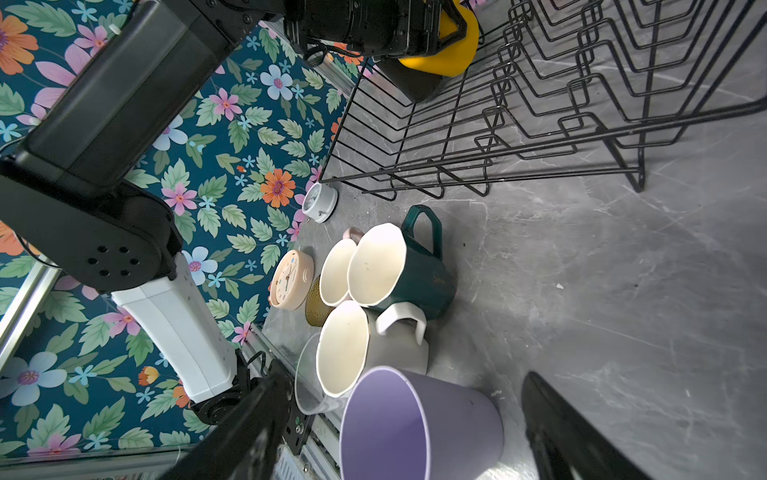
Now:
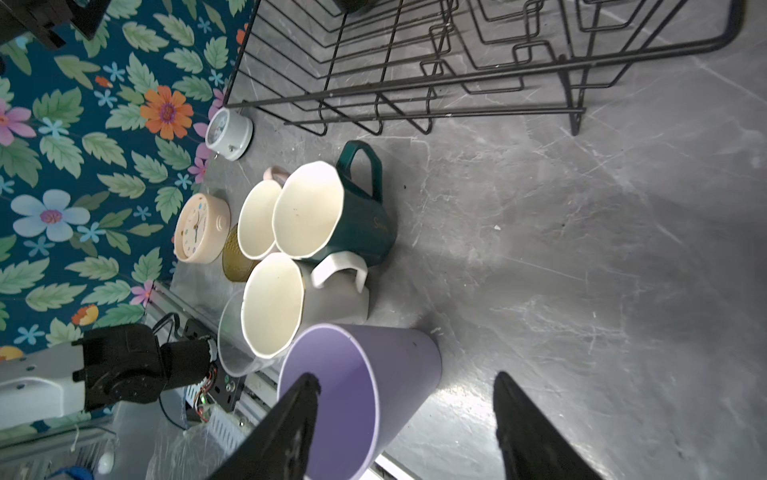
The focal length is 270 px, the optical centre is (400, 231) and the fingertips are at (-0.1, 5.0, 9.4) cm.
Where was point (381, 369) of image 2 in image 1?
[436, 422]
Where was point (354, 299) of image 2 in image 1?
[414, 350]
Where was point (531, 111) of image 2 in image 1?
[586, 172]
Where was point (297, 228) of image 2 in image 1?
[367, 279]
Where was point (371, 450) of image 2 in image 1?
out of view
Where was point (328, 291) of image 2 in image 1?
[390, 339]
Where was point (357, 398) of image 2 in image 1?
[411, 451]
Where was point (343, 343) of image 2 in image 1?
[400, 386]
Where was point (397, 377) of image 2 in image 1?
[454, 437]
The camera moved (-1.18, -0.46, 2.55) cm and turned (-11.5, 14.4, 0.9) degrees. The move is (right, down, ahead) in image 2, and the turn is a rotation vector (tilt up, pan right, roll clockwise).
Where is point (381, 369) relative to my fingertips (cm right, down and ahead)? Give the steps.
Same point in image 1: (436, 422)
Lens distortion: small, but non-square pixels can throw off triangulation
Depth ≈ 16.4 cm
Right of the camera ≈ -1.2 cm
Down from the camera ≈ 7.9 cm
Offset = (right, down, depth) - fingertips = (-1.2, 7.9, 16.4) - (-0.1, 5.0, 9.4) = (-1.1, 2.9, 7.0) cm
Between the fingers? no
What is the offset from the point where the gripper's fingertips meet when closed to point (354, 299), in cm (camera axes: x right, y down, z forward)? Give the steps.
Same point in image 1: (414, 350)
Lens distortion: small
With the camera's turn undone = (414, 350) rotated by (11.5, -14.4, -0.9) degrees = (348, 291)
Shift in y = 291 - 299 = -8 px, too small to triangulate
Depth ≈ 27.7 cm
Right of the camera ≈ -4.7 cm
Down from the camera ≈ 6.5 cm
Offset = (right, down, depth) - fingertips = (-4.7, 6.5, 27.7) - (-0.1, 5.0, 9.4) = (-4.6, 1.5, 18.3) cm
Between the fingers? no
